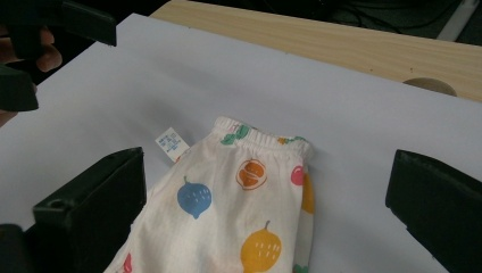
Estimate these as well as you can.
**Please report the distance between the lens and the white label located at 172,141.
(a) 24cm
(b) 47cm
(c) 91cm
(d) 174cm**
(a)

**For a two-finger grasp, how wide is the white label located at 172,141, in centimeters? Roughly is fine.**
3cm

